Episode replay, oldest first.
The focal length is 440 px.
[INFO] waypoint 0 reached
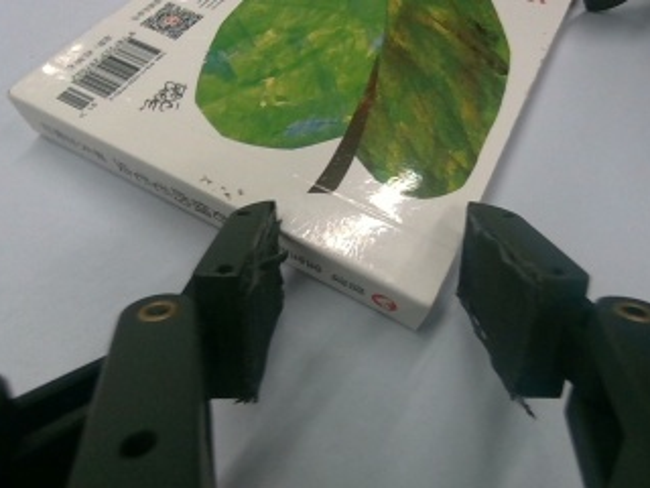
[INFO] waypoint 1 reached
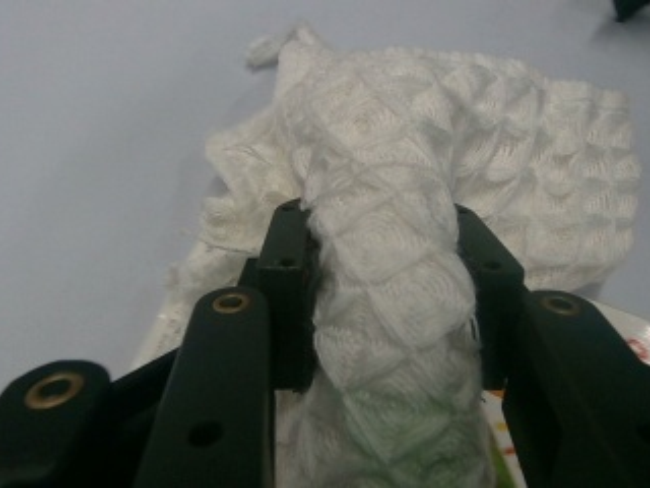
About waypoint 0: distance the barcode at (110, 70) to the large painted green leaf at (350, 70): 0.07m.
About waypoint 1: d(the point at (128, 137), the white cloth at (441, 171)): 0.11m.
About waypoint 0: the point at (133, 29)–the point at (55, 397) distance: 0.12m.
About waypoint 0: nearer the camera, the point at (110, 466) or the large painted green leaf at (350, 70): The point at (110, 466).
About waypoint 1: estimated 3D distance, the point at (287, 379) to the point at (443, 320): 0.03m.
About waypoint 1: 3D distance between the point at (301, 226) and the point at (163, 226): 0.06m.
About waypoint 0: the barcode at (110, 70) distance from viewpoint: 0.13m.
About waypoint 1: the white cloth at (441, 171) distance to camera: 0.08m.
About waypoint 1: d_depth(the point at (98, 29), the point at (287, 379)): 0.08m.
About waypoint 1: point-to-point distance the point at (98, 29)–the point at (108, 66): 0.02m.
